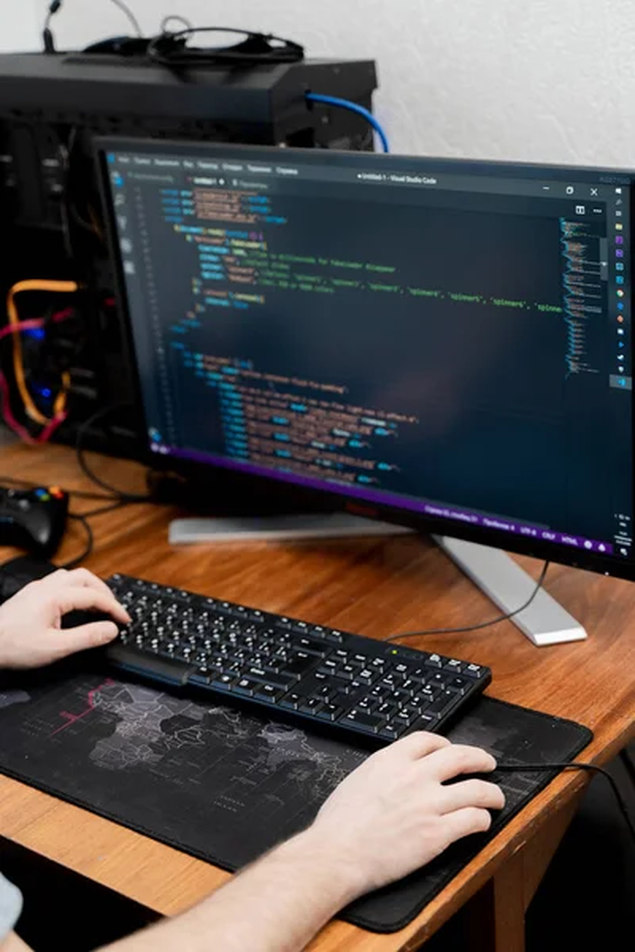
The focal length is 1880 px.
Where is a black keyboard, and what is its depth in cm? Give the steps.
Position in the image: (288, 667)
Endpoints: (123, 629), (465, 705)
Span in the image = √((465 − 123)² + (705 − 629)²) = 350 px
Physical span ≈ 33.8 cm
Depth = focal length × physical span ÷ span in the image = 1880 × 33.8 ÷ 350 = 181.6 cm
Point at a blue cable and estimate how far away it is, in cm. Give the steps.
Position in the image: (353, 110)
Endpoints: (307, 92), (389, 148)
Span in the image = √((389 − 307)² + (148 − 92)²) = 99 px
Physical span ≈ 11.1 cm
Depth = focal length × physical span ÷ span in the image = 1880 × 11.1 ÷ 99 = 210.8 cm
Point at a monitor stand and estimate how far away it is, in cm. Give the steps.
Position in the image: (461, 551)
Endpoints: (175, 519), (584, 630)
Span in the image = √((584 − 175)² + (630 − 519)²) = 424 px
Physical span ≈ 45.4 cm
Depth = focal length × physical span ÷ span in the image = 1880 × 45.4 ÷ 424 = 201.3 cm
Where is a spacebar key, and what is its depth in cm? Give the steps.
Position in the image: (150, 664)
Endpoints: (107, 651), (194, 673)
Span in the image = √((194 − 107)² + (673 − 651)²) = 90 px
Physical span ≈ 8.8 cm
Depth = focal length × physical span ÷ span in the image = 1880 × 8.8 ÷ 90 = 183.8 cm
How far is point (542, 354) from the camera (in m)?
1.819
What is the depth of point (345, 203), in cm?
188.9
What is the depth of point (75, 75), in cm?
220.6
